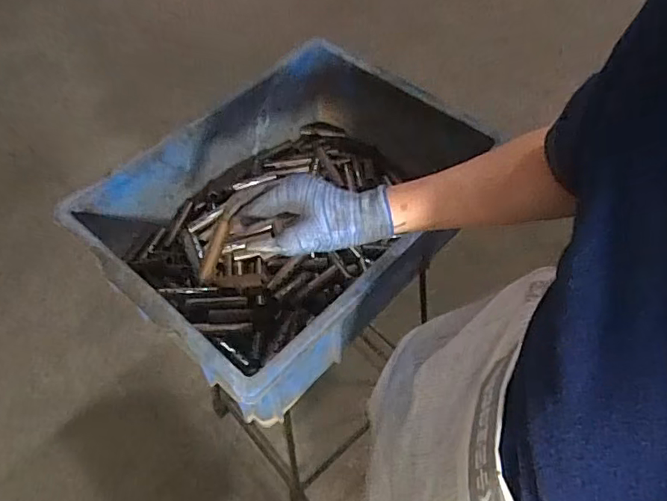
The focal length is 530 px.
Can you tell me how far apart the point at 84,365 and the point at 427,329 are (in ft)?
4.081

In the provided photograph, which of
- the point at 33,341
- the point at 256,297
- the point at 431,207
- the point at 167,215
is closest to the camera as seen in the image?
the point at 431,207

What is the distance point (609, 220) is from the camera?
221 millimetres

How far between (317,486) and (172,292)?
0.802 m

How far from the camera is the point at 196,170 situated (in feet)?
2.533

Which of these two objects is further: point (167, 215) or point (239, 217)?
point (167, 215)

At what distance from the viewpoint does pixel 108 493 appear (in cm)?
125.9

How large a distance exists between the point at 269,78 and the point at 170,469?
0.998 m

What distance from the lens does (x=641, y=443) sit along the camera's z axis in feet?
0.651

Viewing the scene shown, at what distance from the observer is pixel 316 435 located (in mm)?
1358

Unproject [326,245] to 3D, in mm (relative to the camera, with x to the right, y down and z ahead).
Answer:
(-6, -5, 476)

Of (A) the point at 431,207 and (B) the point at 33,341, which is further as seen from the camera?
(B) the point at 33,341

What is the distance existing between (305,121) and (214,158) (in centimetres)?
19.3

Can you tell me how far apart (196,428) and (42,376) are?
17.73 inches

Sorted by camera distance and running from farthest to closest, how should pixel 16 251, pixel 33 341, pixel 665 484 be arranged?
pixel 16 251, pixel 33 341, pixel 665 484

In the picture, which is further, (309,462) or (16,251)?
(16,251)

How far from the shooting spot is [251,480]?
129.4 centimetres

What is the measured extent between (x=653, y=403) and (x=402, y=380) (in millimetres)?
342

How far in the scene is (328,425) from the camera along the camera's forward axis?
137.5 centimetres

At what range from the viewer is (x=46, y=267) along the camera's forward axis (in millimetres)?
1607

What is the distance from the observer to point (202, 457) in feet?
4.356

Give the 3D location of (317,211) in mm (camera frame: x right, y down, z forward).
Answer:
(-14, -34, 469)

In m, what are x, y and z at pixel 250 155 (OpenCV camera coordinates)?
(-0.132, -0.151, 0.840)
